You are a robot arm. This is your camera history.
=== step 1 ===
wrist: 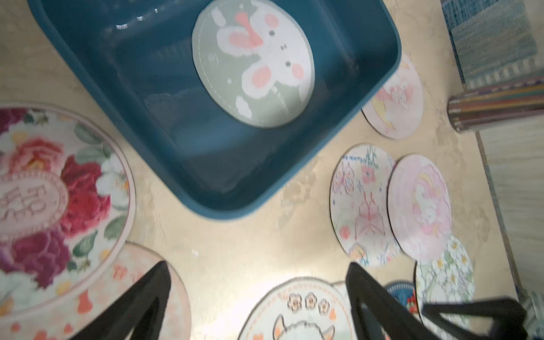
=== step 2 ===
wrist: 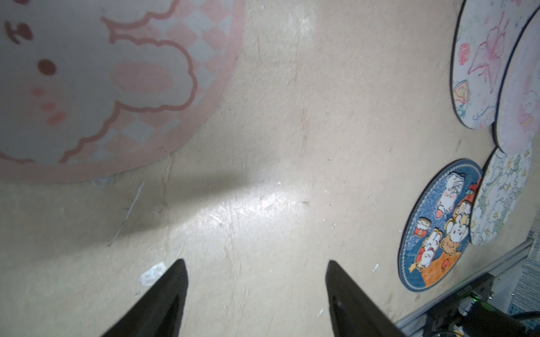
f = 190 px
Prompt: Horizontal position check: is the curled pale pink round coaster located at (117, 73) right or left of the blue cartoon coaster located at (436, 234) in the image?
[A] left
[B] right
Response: A

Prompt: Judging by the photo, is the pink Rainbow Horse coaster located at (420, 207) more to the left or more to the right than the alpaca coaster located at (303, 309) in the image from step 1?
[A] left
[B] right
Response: B

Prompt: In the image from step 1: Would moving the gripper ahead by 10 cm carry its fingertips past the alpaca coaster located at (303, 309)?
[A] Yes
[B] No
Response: A

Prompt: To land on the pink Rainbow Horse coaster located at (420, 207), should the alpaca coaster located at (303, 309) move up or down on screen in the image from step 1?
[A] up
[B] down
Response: A

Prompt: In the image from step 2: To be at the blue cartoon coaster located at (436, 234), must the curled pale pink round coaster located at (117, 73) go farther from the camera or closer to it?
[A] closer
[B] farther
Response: B

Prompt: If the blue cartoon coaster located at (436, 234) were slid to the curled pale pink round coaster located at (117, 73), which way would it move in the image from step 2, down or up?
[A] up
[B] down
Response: A

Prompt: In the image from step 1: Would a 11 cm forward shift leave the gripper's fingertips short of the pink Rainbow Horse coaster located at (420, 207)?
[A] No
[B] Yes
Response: B

